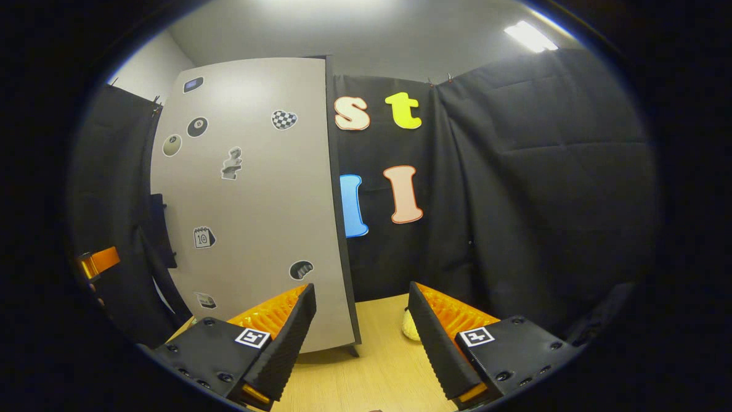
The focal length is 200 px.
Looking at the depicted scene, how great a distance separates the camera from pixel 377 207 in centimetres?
36.8

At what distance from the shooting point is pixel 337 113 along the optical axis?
0.35 metres

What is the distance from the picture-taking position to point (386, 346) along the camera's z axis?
193 millimetres

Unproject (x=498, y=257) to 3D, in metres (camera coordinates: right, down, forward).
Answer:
(0.241, 0.105, 0.286)

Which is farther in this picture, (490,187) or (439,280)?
(439,280)

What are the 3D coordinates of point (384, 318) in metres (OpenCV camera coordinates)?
(0.029, 0.196, 0.256)

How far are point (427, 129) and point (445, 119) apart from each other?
0.176ft

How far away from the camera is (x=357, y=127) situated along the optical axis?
1.182ft

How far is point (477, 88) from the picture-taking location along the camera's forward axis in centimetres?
28.4

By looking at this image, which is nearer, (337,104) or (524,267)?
(524,267)

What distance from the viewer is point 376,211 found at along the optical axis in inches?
14.44

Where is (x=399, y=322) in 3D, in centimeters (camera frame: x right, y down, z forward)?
(5.1, 19.5, 24.2)

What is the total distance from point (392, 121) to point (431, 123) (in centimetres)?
9.1

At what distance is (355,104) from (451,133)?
0.22 meters

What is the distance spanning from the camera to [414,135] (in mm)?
384

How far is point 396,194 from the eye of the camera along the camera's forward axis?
14.77 inches

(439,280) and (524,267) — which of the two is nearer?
(524,267)

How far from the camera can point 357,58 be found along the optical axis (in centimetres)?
36.3

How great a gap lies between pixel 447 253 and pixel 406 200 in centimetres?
15.2

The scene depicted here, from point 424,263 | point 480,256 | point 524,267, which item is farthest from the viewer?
point 424,263

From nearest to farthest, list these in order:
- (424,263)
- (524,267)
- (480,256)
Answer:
(524,267) < (480,256) < (424,263)

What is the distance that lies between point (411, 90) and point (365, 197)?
0.32m

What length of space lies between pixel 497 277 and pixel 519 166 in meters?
0.23
